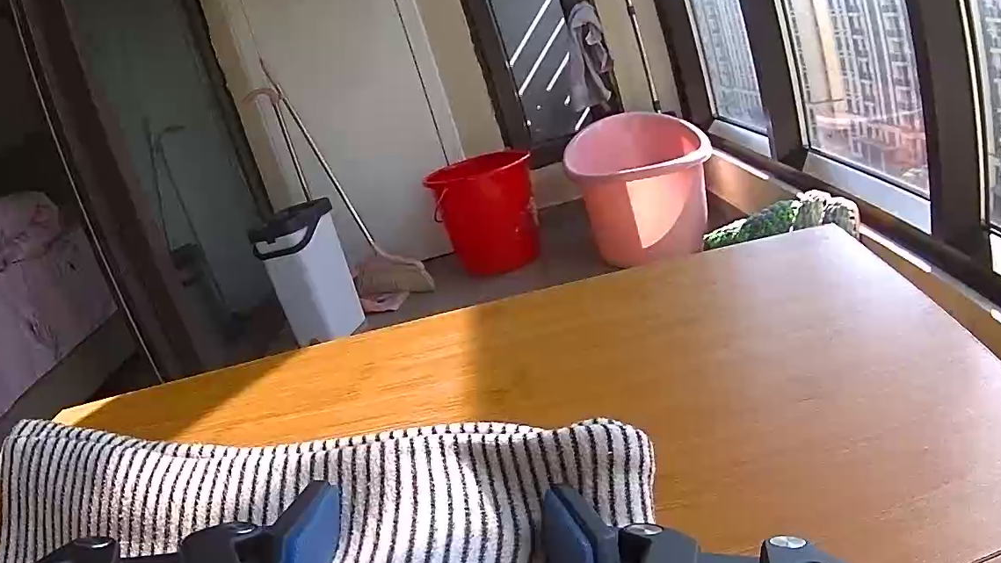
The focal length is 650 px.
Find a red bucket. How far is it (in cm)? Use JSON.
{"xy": [489, 209], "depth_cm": 189.8}
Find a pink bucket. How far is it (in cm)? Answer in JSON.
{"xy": [642, 187], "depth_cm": 158.5}
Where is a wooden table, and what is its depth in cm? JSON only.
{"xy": [783, 367], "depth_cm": 24.8}
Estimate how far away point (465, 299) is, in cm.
190.4
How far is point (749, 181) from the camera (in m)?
1.571
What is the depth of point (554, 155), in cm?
219.0
